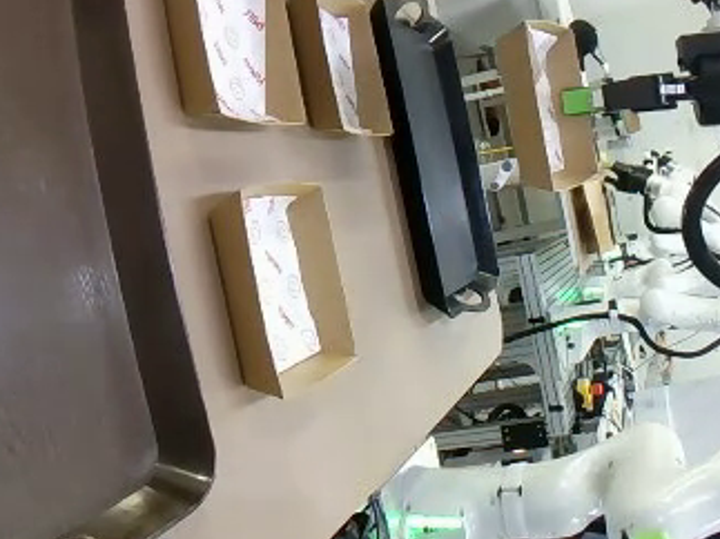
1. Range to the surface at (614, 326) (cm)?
Its depth is about 286.6 cm.
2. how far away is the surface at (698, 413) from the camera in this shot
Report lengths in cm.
Estimated at 252.1 cm.
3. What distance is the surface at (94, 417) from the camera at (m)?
0.398 m, roughly.
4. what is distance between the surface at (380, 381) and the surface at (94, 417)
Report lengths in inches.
Somewhere around 15.5 in.
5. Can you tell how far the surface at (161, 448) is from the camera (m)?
Close to 0.441 m.
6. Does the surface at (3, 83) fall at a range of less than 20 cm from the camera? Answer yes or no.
no
